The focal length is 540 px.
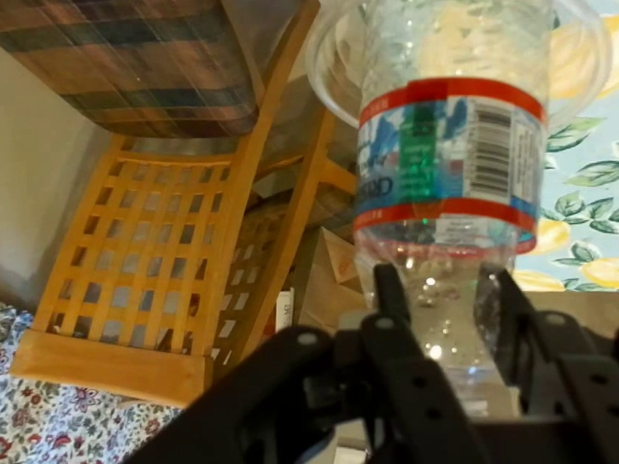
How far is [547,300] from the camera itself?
4.790 ft

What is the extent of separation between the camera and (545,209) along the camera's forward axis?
1.624 ft

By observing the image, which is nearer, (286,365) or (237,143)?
(286,365)

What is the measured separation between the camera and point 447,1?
15.5 centimetres

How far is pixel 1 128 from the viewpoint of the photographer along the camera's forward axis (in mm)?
1114

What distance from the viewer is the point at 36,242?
1.172 meters

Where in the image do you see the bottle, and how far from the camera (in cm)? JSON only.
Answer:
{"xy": [452, 155], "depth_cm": 14.6}

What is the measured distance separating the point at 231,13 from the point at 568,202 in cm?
61.0

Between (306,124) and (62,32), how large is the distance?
2.046 feet

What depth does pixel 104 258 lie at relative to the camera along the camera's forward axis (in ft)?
3.536

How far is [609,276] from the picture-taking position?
577mm

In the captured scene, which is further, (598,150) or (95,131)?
(95,131)

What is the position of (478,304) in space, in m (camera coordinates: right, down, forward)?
(0.048, 0.021, 0.149)

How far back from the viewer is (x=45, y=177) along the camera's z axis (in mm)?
1195

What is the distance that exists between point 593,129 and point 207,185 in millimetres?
779

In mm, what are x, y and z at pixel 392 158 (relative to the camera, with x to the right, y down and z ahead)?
(24, -21, 155)

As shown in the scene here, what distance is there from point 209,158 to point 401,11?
944mm
